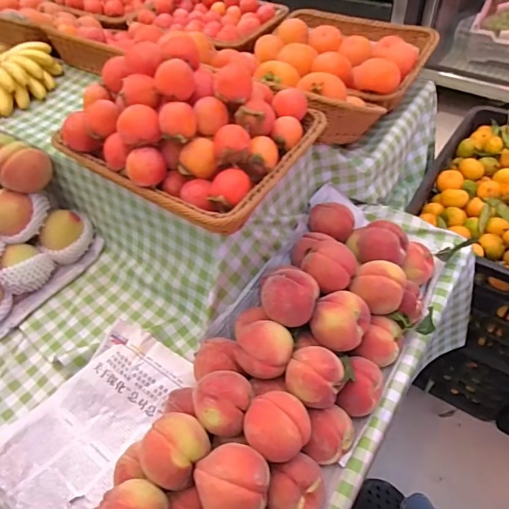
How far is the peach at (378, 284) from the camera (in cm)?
55.0
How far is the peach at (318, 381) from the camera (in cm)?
49.0
